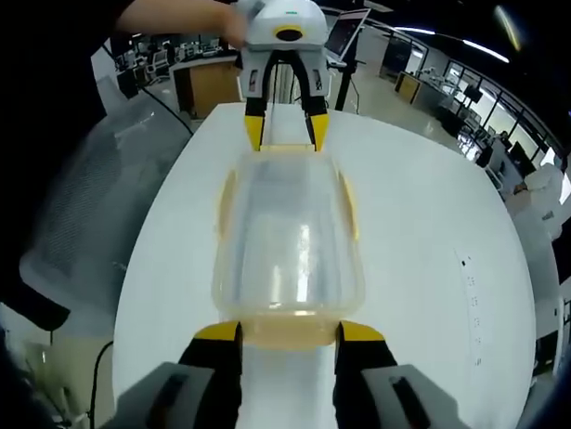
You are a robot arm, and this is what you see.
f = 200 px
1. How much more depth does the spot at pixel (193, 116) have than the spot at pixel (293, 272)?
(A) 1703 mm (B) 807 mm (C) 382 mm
A
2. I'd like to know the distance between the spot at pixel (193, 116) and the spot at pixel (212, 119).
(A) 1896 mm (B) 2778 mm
A
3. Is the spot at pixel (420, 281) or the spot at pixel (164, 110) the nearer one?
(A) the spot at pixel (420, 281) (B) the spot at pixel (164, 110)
A
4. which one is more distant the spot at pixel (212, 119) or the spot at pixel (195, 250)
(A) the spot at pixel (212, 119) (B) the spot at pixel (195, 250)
A
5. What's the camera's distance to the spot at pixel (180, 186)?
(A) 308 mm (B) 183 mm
A
